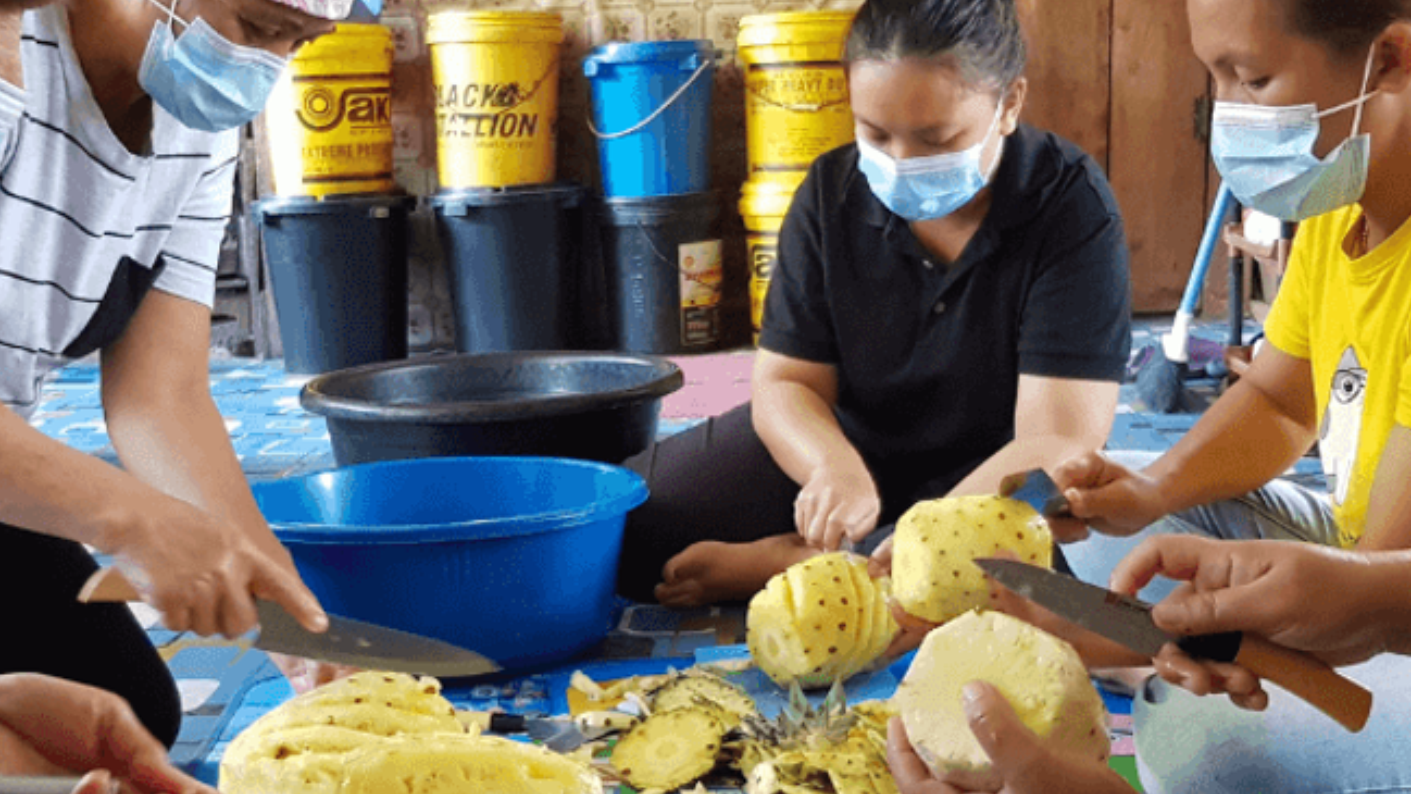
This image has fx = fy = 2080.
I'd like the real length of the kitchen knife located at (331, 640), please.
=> ~0.29 meters
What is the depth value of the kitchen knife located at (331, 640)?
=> ~1.43 meters
